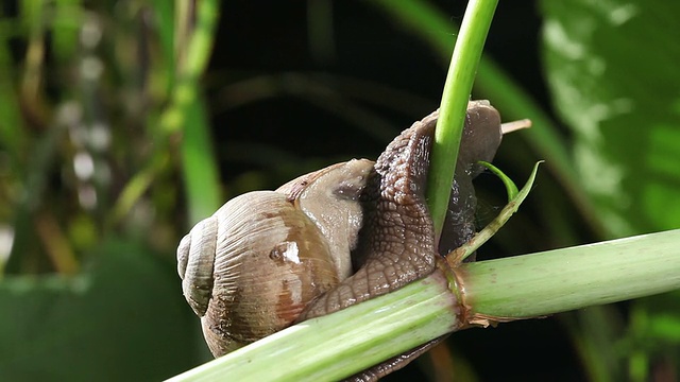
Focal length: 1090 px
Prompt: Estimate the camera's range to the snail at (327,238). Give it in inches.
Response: 7.1 inches

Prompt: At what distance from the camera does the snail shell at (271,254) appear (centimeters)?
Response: 17.3 centimeters

